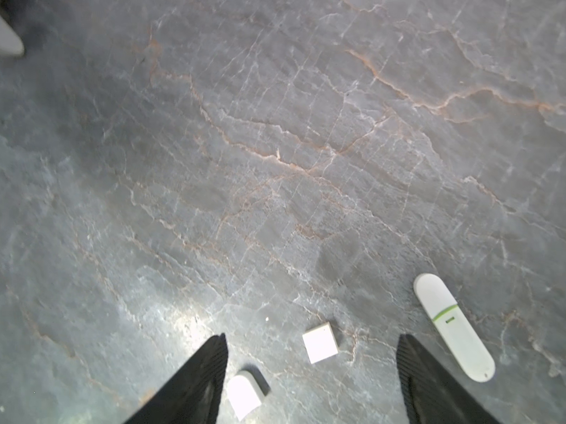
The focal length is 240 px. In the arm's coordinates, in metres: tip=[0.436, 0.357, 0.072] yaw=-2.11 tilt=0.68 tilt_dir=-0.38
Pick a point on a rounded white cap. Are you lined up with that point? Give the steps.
Rounded white cap: at (243, 396)
Spot straight below the gripper: (324, 314)
Gap right in the picture ≈ -0.049 m
Gap up in the picture ≈ -0.045 m
Picture right, in the arm's axes = (cos(yaw), sin(yaw)) = (cos(-2.11), sin(-2.11)) = (-0.513, -0.858)
Picture up, in the arm's axes = (-sin(yaw), cos(yaw)) = (0.858, -0.513)
Move = gap right × picture right + gap up × picture up = -0.049 × (-0.513, -0.858) + (-0.045) × (0.858, -0.513) = (-0.013, 0.065) m
Target = tip + move = (0.436, 0.357) + (-0.013, 0.065) = (0.423, 0.422) m
Distance to move = √((-0.013)² + 0.065²) = 0.066 m
Lined up (within 0.02 m)? 0.066 ≥ 0.02, so no
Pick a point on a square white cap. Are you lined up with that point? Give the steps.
Square white cap: at (320, 342)
Spot straight below the gripper: (324, 314)
Gap right in the picture ≈ -0.002 m
Gap up in the picture ≈ -0.014 m
Picture right, in the arm's axes = (cos(yaw), sin(yaw)) = (cos(-2.11), sin(-2.11)) = (-0.513, -0.858)
Picture up, in the arm's axes = (-sin(yaw), cos(yaw)) = (0.858, -0.513)
Move = gap right × picture right + gap up × picture up = -0.002 × (-0.513, -0.858) + (-0.014) × (0.858, -0.513) = (-0.011, 0.009) m
Target = tip + move = (0.436, 0.357) + (-0.011, 0.009) = (0.425, 0.366) m
Distance to move = √((-0.011)² + 0.009²) = 0.014 m
Lined up (within 0.02 m)? 0.014 < 0.02, so yes
